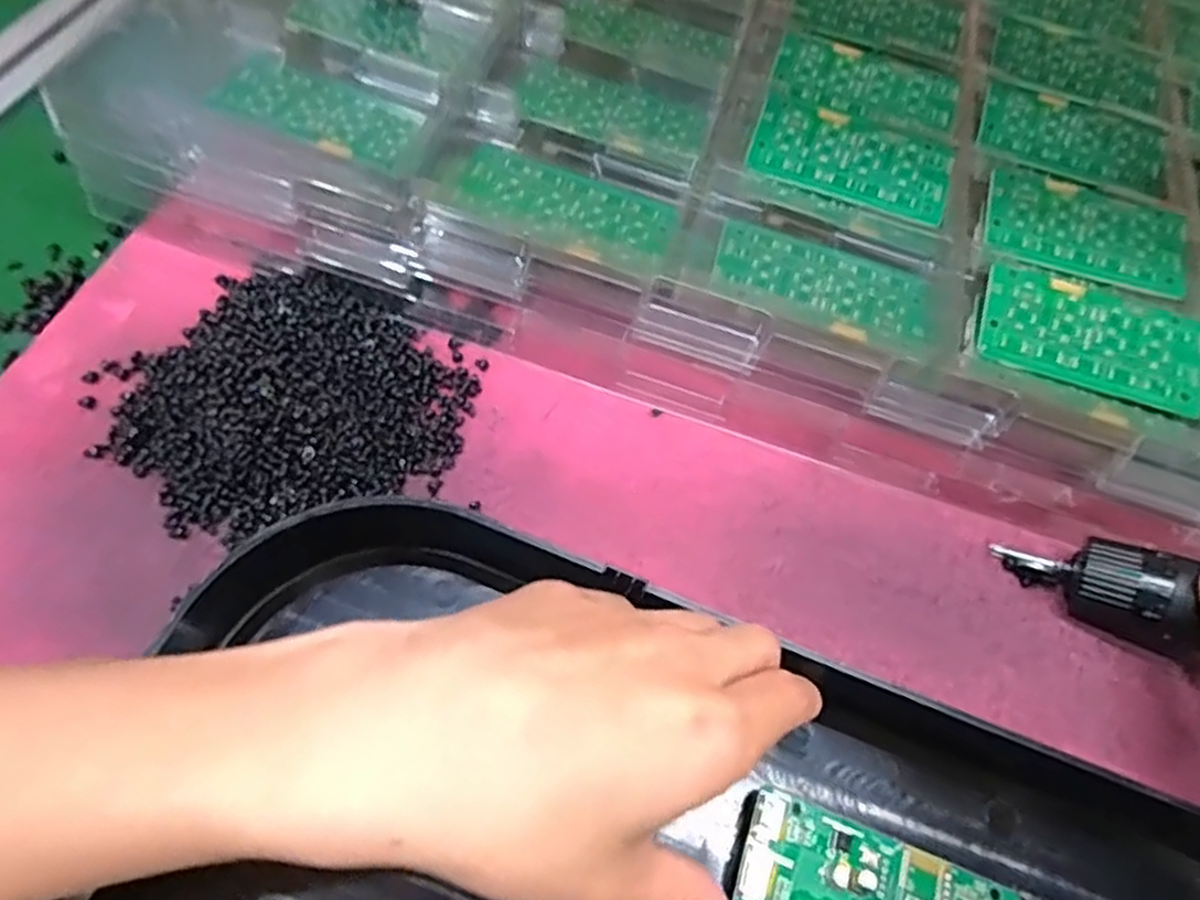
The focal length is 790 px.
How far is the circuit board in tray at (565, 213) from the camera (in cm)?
34.0
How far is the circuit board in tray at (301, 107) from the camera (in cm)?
35.6
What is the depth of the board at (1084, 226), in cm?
37.3
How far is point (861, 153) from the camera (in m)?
0.372
